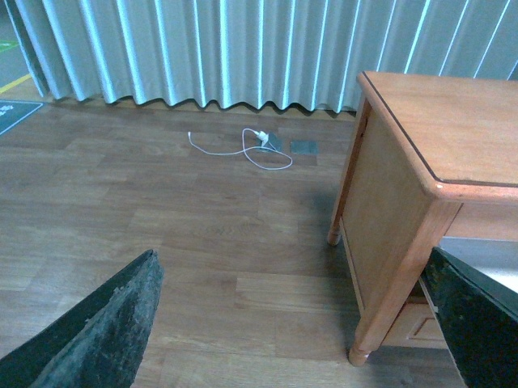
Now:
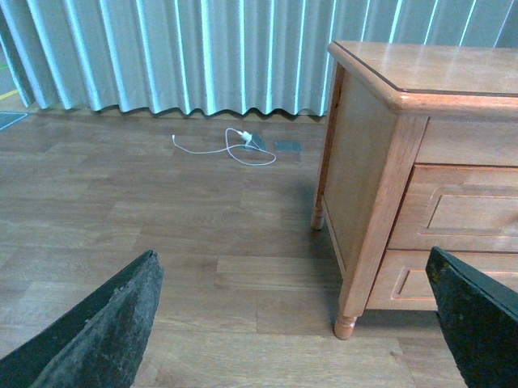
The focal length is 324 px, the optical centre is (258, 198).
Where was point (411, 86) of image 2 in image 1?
[448, 172]
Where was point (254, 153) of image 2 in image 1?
[270, 155]
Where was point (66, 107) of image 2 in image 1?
[80, 98]
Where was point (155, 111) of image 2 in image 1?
[171, 103]
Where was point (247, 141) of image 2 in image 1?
[263, 141]
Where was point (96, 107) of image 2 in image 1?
[111, 98]
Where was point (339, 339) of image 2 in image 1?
[353, 365]
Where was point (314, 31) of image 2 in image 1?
[336, 26]
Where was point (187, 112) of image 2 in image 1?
[203, 105]
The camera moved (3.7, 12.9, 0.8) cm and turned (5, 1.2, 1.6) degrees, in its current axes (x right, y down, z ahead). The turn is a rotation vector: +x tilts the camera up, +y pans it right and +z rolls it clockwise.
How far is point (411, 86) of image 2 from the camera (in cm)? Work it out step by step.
Match in image 1: (448, 172)
Lens distortion: small
Corrected for the turn = (448, 172) rotated by (-5, -1.2, -1.6) degrees = (438, 195)
Disparity in y = 195 − 86 = 109 px
Pixels from centre = 195 − 198 = -3 px
Depth = (focal length × move down − pixels from centre × move ahead) / disparity = (324 × 12.9 − (-3) × 0.8) / 109 = (4179.6 − (-2.4)) / 109 = 4182 / 109 = 38.4 cm
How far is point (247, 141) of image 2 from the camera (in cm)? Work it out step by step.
Match in image 1: (263, 141)
Lens distortion: small
Corrected for the turn = (263, 141) rotated by (-5, -1.2, -1.6) degrees = (255, 170)
Disparity in y = 170 − 141 = 29 px
Pixels from centre = 170 − 198 = -28 px
Depth = (focal length × move down − pixels from centre × move ahead) / disparity = (324 × 12.9 − (-28) × 0.8) / 29 = (4179.6 − (-22.4)) / 29 = 4202 / 29 = 144.9 cm
